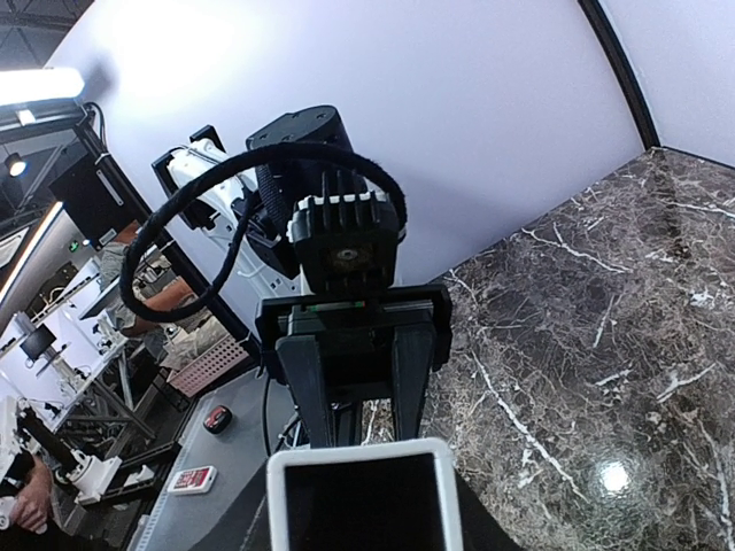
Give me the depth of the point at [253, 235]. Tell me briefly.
Approximately 30.9cm.
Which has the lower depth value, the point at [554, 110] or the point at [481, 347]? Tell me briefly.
The point at [481, 347], by the look of it.
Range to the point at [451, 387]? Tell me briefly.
Somewhere near 48.6cm.
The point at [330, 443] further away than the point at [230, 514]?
yes
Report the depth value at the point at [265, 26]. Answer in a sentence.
It's 61.9cm away.
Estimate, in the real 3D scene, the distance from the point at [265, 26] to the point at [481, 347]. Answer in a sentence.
It comes to 66.4cm.
